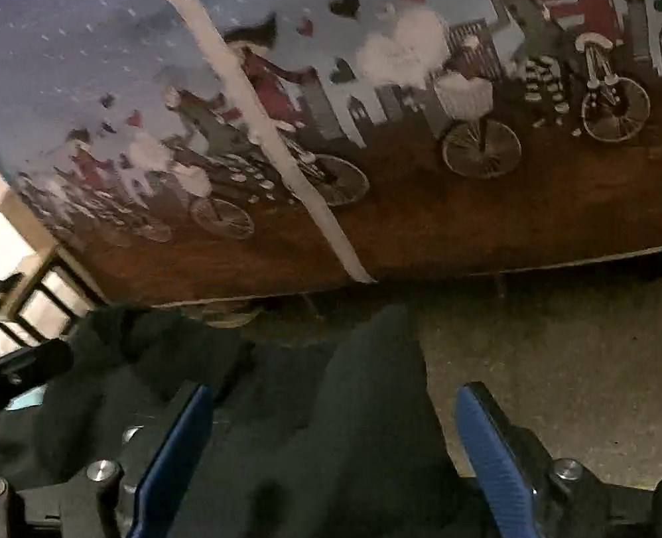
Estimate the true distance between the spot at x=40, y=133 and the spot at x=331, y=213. roughly 0.547 m
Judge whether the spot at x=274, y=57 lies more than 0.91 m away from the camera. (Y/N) N
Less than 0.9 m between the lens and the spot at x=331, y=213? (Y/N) Y
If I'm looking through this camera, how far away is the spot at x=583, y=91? roughly 0.345 m
